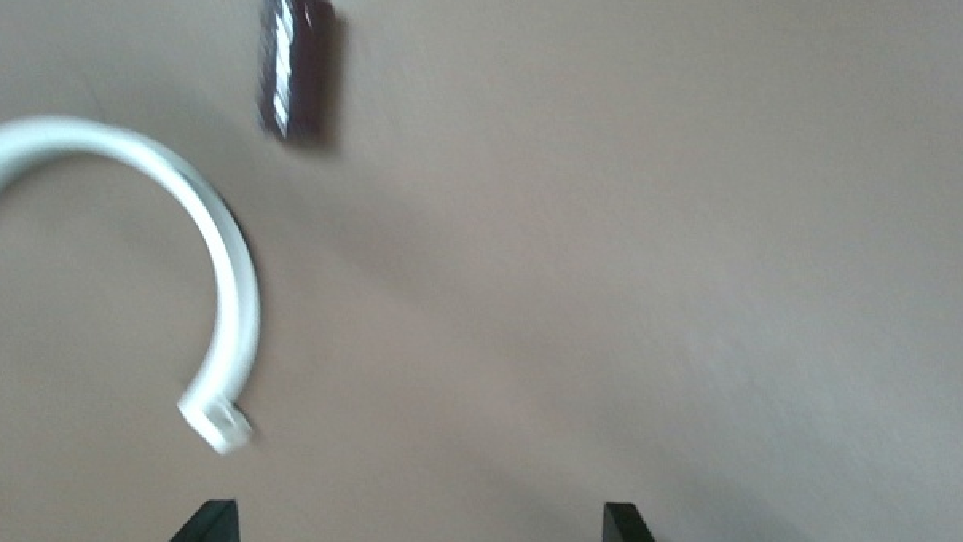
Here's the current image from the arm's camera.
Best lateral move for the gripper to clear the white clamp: right.
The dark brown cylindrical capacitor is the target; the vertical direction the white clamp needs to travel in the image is up.
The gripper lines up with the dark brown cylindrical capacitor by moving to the left.
